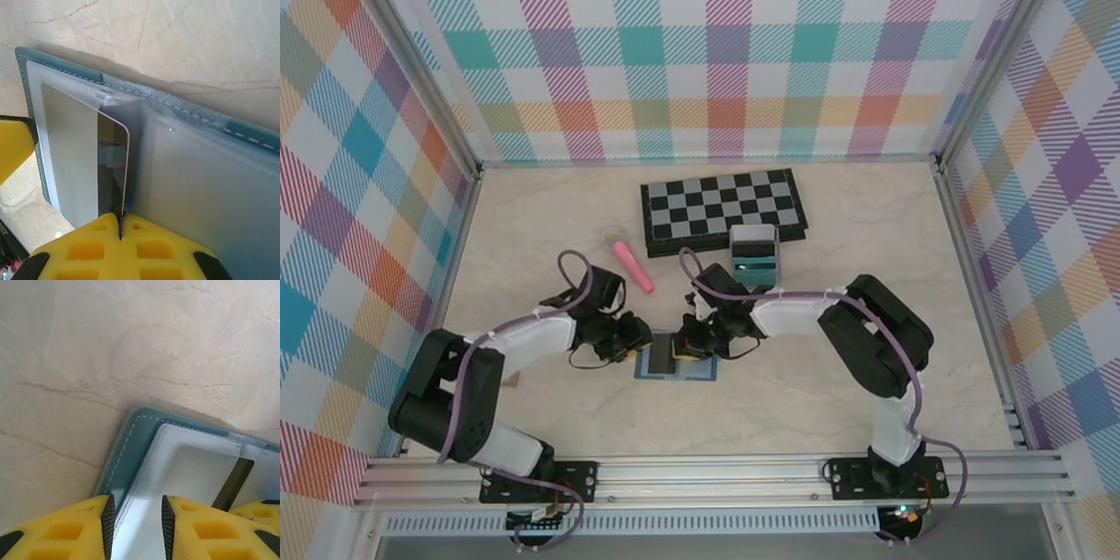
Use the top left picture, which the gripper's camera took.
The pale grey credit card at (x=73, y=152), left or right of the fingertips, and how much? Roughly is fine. 2 cm to the left, more or less.
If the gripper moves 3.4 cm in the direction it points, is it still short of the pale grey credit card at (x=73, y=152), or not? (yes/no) No.
